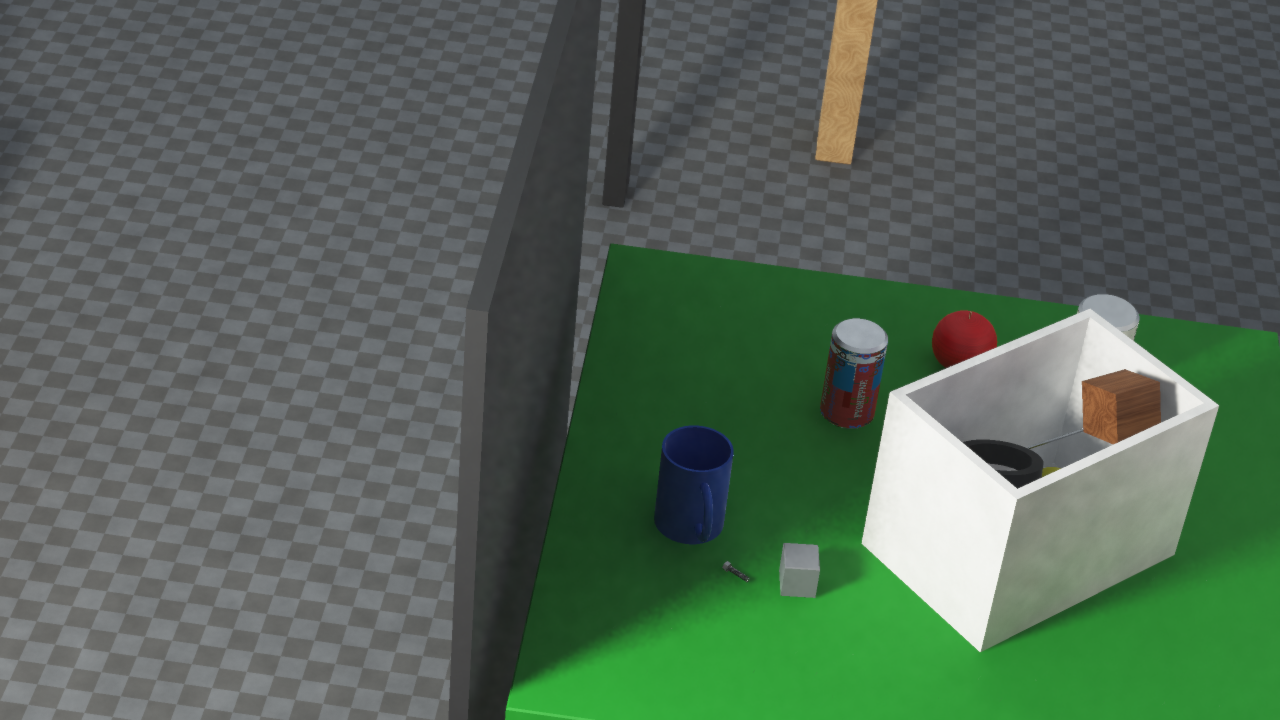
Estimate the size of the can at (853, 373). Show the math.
Physical size: about 13.4 cm
Opposite edges: (844, 428), (863, 319)
Apparent size = sqrt((863 - 844)^2 + (428 - 319)^2) = 111 px
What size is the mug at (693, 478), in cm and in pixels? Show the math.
Physical size: about 13.2 cm
Opposite edges: (686, 543), (700, 426)
Apparent size = sqrt((700 - 686)^2 + (543 - 426)^2) = 118 px
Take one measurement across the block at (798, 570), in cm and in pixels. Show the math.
Physical size: about 5.7 cm
Opposite edges: (797, 596), (801, 544)
Apparent size = sqrt((801 - 797)^2 + (596 - 544)^2) = 52 px
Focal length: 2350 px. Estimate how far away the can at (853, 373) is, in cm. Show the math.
Depth = focal length * physical size / apparent size = 2350 * 13.4 / 111 = 283.7 cm
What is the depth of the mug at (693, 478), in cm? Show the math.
Depth = focal length * physical size / apparent size = 2350 * 13.2 / 118 = 262.9 cm
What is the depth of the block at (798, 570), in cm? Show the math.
Depth = focal length * physical size / apparent size = 2350 * 5.7 / 52 = 257.6 cm
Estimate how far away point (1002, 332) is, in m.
2.990
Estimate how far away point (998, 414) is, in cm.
265.4
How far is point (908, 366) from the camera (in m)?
2.919
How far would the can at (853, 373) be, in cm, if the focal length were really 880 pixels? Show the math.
Depth = focal length * physical size / apparent size = 880 * 13.4 / 111 = 106.2 cm
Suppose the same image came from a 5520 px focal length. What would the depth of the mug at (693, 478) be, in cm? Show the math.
Depth = focal length * physical size / apparent size = 5520 * 13.2 / 118 = 617.5 cm
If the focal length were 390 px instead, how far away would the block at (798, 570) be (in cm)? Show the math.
Depth = focal length * physical size / apparent size = 390 * 5.7 / 52 = 42.8 cm
